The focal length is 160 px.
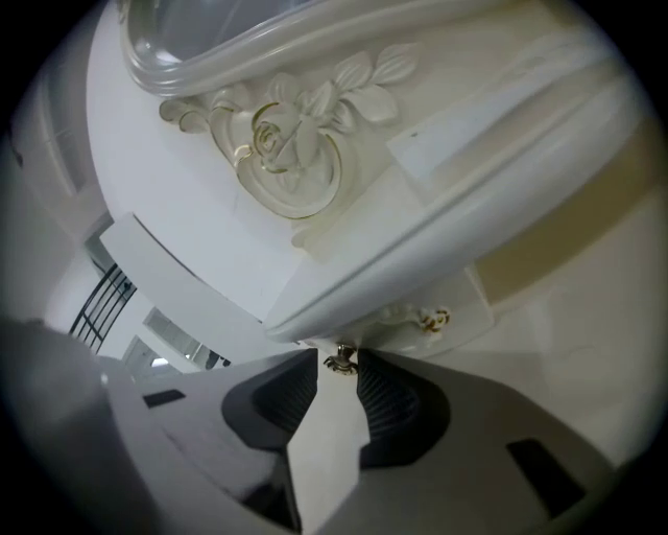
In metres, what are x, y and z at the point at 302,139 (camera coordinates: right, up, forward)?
(-0.028, 0.107, 0.107)

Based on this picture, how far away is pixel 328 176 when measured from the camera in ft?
0.445

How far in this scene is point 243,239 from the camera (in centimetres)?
31.0

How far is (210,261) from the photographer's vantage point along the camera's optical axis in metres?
0.461

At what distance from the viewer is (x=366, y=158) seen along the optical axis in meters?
0.116

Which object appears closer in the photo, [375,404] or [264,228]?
[375,404]

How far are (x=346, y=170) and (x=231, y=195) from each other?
226mm

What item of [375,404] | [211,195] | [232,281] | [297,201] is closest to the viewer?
[375,404]

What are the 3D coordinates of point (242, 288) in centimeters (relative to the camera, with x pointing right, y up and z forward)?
(-33.7, -7.0, 51.9)

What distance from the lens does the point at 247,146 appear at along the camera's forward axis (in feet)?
0.429

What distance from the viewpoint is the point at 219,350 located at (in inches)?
23.41

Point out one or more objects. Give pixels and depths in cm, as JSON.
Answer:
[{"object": "small brass drawer knob", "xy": [339, 361], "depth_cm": 10.2}]

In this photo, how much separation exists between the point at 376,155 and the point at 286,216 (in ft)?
0.395

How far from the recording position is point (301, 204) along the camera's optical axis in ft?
0.538

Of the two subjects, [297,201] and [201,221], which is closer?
[297,201]

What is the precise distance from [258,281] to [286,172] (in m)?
0.360

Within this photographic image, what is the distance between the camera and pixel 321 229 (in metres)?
0.179

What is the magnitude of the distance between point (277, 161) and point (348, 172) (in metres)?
0.065
